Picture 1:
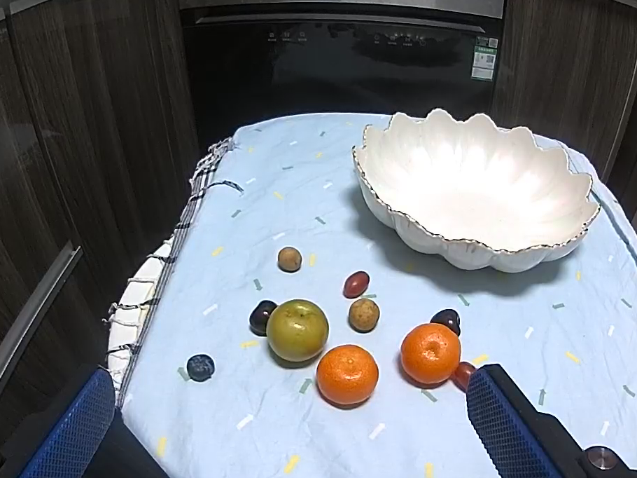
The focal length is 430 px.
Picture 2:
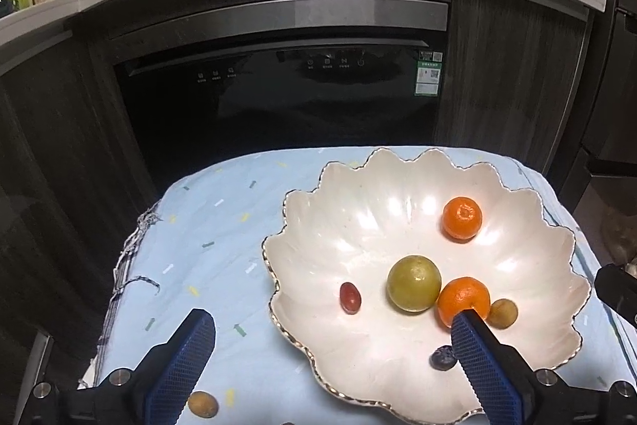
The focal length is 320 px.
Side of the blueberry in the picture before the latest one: left.
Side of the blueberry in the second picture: right.
